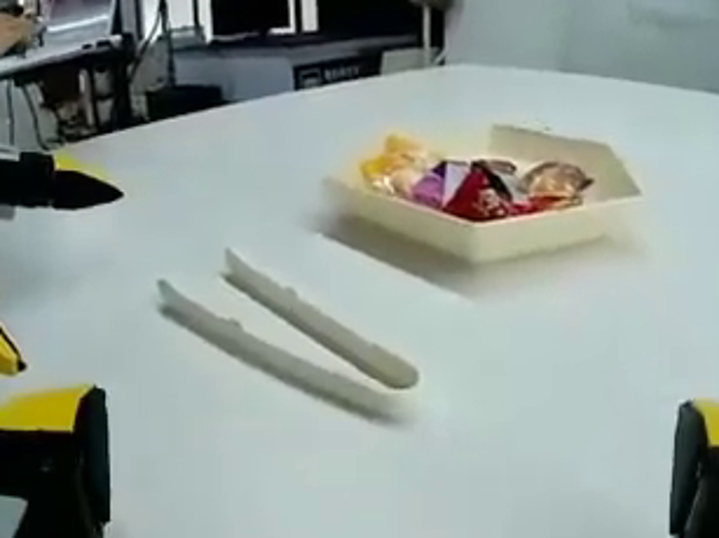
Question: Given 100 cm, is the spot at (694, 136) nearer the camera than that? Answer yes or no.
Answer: yes

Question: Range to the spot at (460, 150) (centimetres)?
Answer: The camera is 41.3 cm from the spot at (460, 150).

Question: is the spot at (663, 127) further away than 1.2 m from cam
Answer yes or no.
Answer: no

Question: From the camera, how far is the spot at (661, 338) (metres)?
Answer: I'd estimate 0.194 m.

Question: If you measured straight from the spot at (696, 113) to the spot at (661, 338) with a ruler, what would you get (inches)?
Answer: Around 25.4 in, point to point.

